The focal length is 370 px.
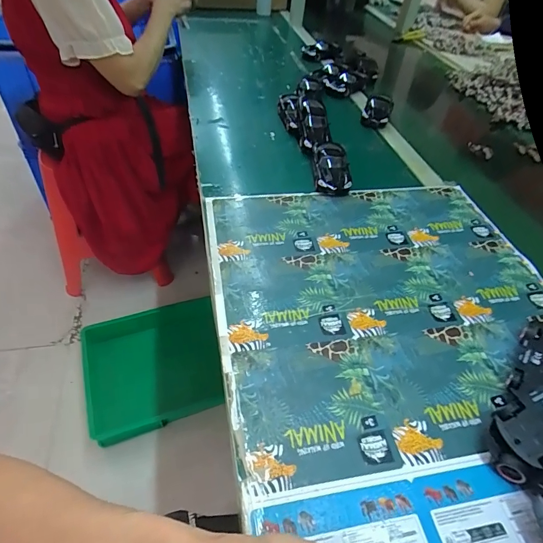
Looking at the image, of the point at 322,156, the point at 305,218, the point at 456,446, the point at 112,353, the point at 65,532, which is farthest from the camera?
the point at 112,353

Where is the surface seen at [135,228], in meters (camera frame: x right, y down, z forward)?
(-0.507, -0.160, 1.386)

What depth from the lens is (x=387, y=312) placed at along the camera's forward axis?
0.461 metres

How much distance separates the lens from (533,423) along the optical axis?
33.6cm

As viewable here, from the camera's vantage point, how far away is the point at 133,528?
0.275m

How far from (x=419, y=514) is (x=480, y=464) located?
0.080 meters

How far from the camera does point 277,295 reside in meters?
0.465

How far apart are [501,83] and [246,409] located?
1.101 m

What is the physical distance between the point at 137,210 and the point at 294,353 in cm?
108.8

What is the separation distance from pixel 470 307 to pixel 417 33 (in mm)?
1214

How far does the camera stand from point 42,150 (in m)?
1.154

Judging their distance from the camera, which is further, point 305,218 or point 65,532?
point 305,218

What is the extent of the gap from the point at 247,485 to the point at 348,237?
353 millimetres

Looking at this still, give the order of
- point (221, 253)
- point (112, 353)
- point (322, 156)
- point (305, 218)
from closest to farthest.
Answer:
point (221, 253), point (305, 218), point (322, 156), point (112, 353)

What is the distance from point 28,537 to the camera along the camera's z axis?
0.274m

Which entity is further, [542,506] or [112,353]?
[112,353]

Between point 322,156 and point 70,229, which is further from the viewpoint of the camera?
point 70,229

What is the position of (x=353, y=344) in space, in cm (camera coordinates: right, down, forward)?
(9.4, 8.4, 42.5)

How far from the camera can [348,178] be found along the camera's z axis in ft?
1.999

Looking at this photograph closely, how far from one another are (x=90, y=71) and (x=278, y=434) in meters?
1.020

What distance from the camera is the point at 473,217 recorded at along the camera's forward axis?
60.3 centimetres

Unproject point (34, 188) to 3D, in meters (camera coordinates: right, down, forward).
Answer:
(-1.147, -0.399, 1.798)

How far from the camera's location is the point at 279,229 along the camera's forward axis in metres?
0.551
